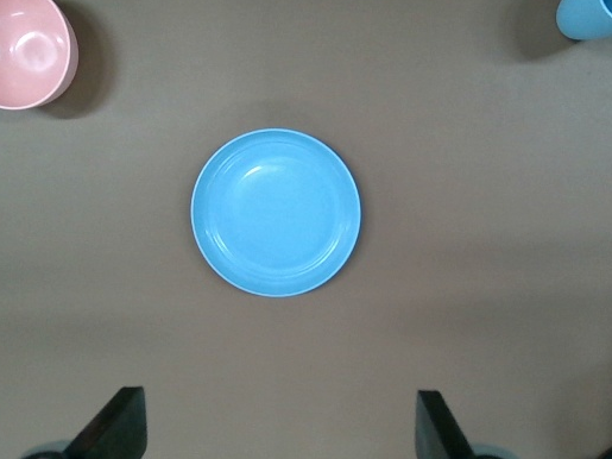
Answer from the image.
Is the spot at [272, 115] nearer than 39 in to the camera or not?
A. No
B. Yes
B.
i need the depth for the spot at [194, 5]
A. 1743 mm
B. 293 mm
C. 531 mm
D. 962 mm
C.
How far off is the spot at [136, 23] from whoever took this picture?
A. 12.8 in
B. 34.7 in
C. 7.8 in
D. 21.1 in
D.
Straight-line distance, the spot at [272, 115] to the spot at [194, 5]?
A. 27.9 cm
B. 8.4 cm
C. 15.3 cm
C.
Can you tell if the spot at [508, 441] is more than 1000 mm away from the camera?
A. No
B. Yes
A.
